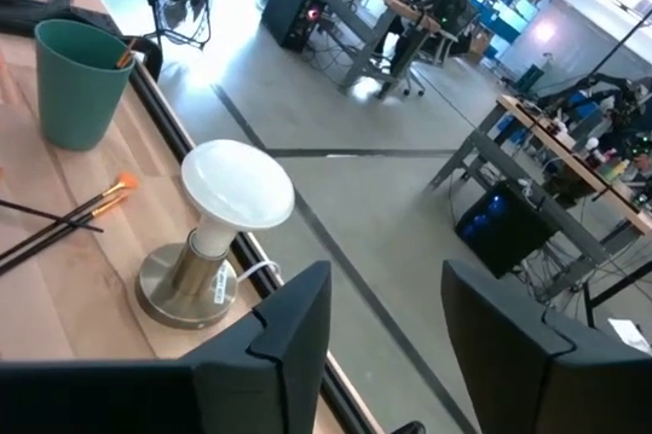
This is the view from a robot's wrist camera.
(1) If a lamp at the camera lit two equally pale objects, which would get more light, the green cup or the dark handle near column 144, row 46?
a. the green cup b. the dark handle
Solution: a
(2) If this photo were converted to a disparity image with closer points shown lighter, which would be lighter, the green cup or the dark handle?
a. the green cup b. the dark handle
Solution: a
(3) After spinning the image a full circle, would the green cup lie right or left of centre?
a. right b. left
Solution: b
(4) Suppose someone pokes the green cup so it slides left in the picture; does it go away from the centre or toward the centre of the frame?
a. away from the centre b. toward the centre
Solution: a
(5) If you guide a person facing the camera toward the dark handle by clock directions, with 12 straight ahead, is it closer to 3 o'clock or 9 o'clock?
a. 3 o'clock b. 9 o'clock
Solution: a
